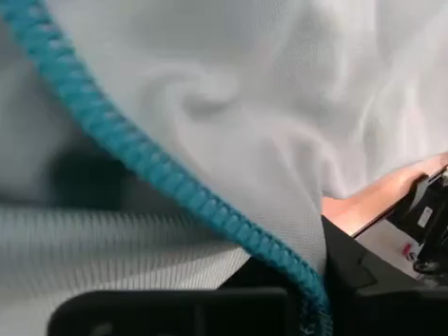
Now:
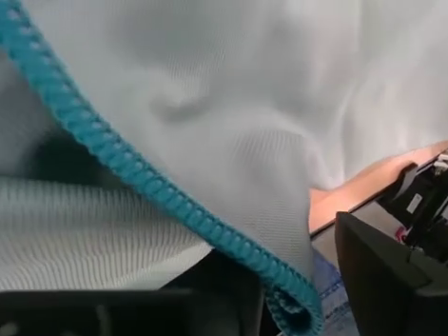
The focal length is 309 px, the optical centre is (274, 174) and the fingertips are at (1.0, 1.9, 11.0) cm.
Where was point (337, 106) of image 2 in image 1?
[359, 111]
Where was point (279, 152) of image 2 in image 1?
[299, 162]
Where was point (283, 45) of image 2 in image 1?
[308, 44]
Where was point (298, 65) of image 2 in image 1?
[321, 66]
